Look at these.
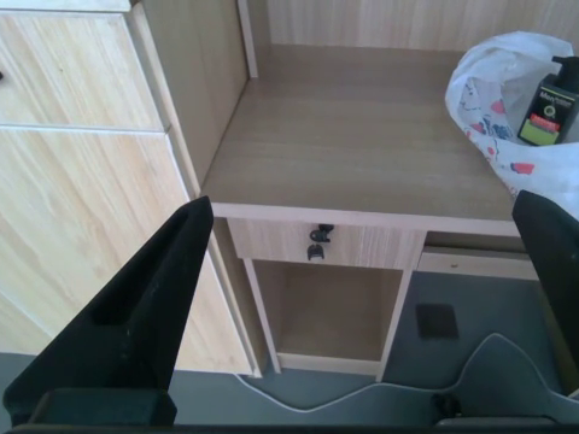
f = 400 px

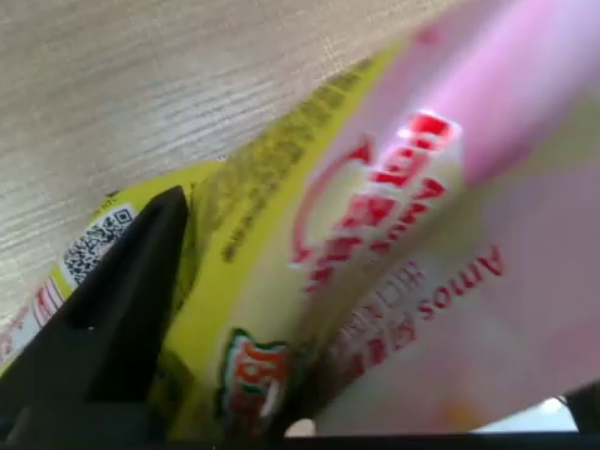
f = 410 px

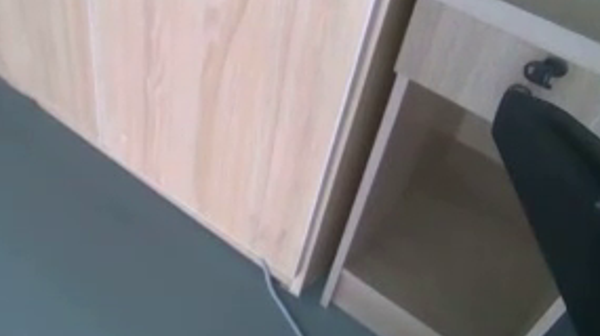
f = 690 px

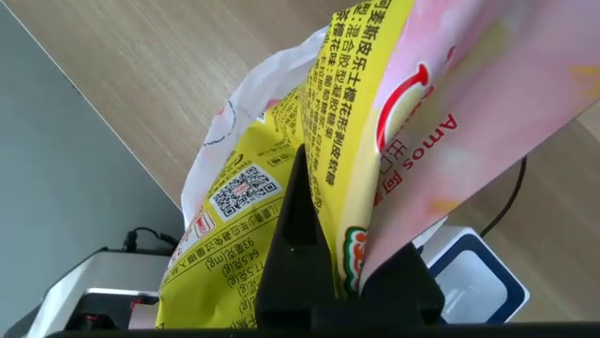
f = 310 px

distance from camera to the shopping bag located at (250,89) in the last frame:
30.2 cm
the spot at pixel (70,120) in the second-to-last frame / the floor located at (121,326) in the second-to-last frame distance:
39.5 cm
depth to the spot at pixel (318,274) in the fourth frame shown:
6.7 cm
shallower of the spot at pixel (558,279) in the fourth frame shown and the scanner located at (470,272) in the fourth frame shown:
the scanner located at (470,272) in the fourth frame shown
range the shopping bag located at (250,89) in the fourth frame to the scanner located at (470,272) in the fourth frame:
27.6 cm
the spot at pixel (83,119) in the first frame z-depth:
46.7 cm
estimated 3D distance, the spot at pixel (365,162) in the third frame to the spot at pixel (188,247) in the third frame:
37.4 cm
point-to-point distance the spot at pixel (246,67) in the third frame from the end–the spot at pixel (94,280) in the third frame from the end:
14.2 cm
